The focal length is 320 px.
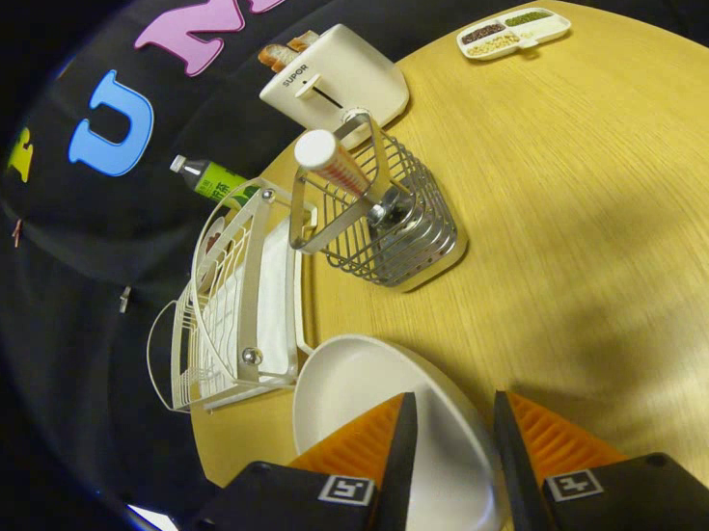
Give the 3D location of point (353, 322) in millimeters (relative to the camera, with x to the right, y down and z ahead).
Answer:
(-2, 55, 266)

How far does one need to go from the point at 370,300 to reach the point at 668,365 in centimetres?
21.7

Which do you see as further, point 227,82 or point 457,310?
point 227,82

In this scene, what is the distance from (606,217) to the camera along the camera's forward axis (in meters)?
0.14

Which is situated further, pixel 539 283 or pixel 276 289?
pixel 276 289

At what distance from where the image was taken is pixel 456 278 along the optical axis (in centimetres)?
20.0

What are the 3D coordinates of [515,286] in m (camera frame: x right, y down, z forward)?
(0.092, 0.014, 0.165)

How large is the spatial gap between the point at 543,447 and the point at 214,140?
798mm

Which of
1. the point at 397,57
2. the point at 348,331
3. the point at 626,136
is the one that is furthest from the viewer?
the point at 397,57

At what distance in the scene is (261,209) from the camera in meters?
0.32

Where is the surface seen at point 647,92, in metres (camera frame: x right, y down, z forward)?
(0.205, -0.164, 0.126)

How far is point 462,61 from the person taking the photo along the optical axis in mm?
316

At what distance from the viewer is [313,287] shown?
1.098 ft

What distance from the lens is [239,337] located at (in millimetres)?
227

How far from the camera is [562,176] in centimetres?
16.5

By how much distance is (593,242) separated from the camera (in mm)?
137

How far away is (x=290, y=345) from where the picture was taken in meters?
0.27

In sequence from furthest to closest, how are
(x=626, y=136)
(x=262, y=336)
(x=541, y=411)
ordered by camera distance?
1. (x=262, y=336)
2. (x=626, y=136)
3. (x=541, y=411)

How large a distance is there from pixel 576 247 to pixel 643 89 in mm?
179

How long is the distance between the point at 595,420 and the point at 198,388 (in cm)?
65.2

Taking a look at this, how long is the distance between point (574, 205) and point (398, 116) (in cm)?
27.2

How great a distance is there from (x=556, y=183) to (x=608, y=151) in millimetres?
47
